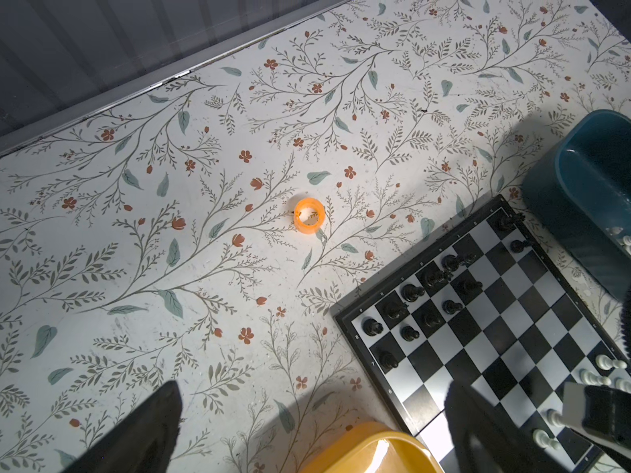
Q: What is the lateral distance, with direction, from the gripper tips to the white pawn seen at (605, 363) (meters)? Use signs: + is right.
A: 0.350
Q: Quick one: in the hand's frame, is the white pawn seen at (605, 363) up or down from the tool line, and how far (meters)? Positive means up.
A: -0.178
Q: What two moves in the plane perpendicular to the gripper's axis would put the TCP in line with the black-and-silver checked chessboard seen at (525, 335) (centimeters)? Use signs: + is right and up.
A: (26.0, -15.4)
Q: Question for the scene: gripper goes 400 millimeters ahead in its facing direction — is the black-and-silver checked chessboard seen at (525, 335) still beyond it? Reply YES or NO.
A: NO
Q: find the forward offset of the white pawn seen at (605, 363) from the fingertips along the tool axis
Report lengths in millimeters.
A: 160
